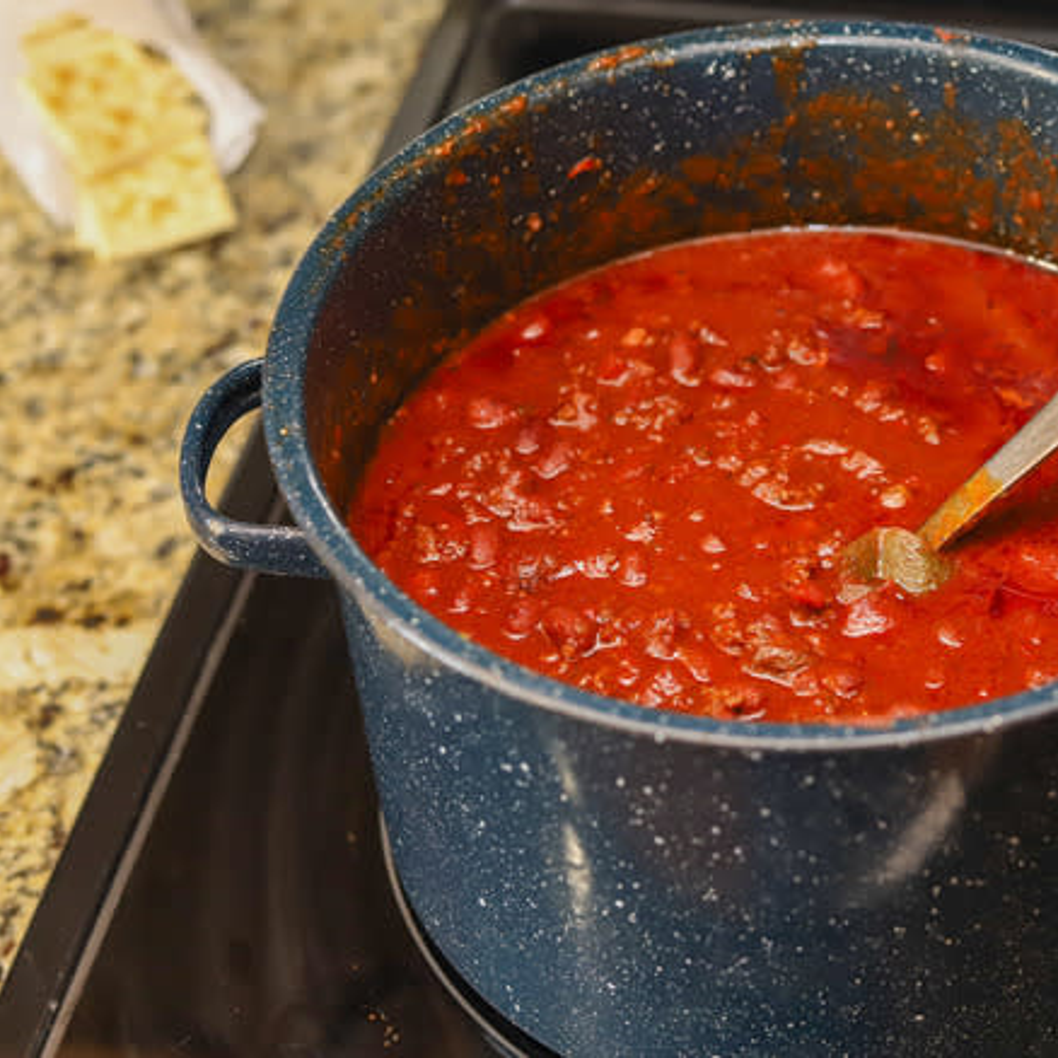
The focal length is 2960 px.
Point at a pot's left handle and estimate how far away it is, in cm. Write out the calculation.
Position in the image: (213, 520)
Edge pixels: (208, 387), (262, 571)
Apparent size = sqrt((262 - 208)^2 + (571 - 387)^2) = 192 px
Real size ≈ 4.5 cm
Distance = focal length * real size / apparent size = 2960 * 4.5 / 192 = 69.4 cm
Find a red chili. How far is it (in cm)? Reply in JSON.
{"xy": [783, 455], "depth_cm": 77.5}
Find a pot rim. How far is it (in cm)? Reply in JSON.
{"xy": [805, 735], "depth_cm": 60.4}
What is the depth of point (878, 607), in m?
0.72
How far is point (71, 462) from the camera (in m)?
0.90
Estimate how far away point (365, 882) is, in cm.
77.2
